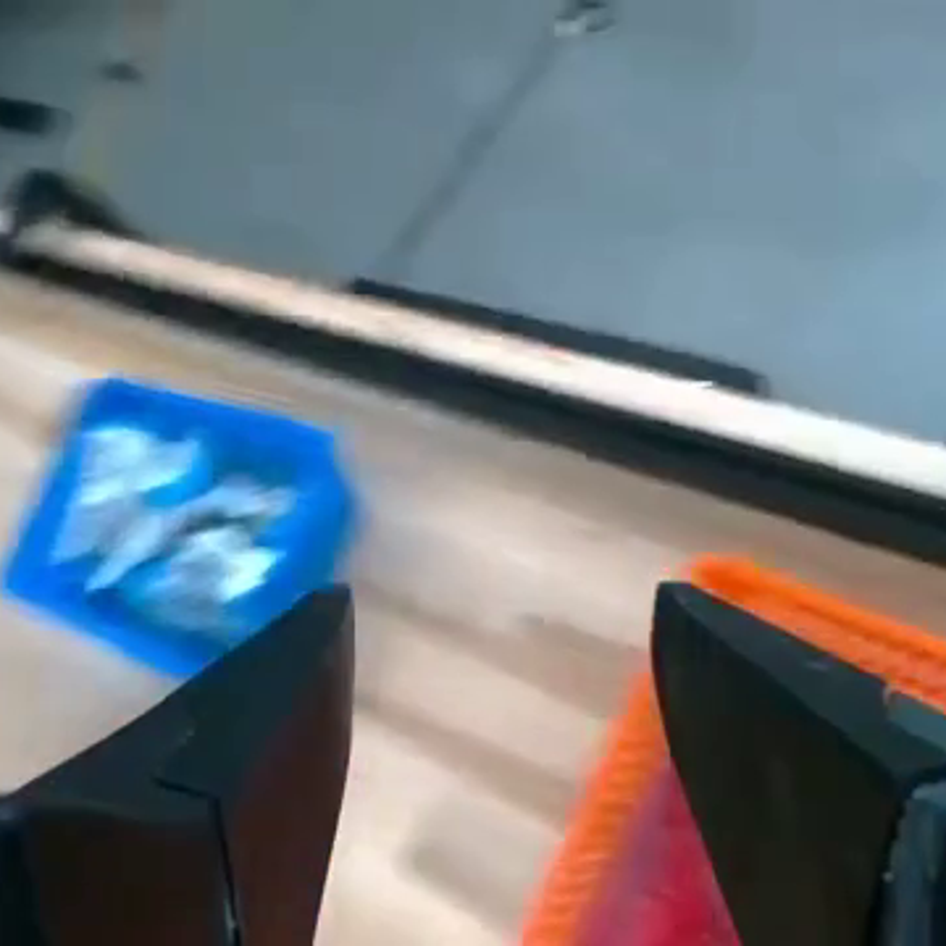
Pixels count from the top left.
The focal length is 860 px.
If this photo were flipped horizontally, which side would the orange basket at column 892, row 647 be on, right or left? Answer: left
To slide the blue basket at column 177, row 521 to the horizontal centre of the photo, which way should it move, right or left? Answer: right
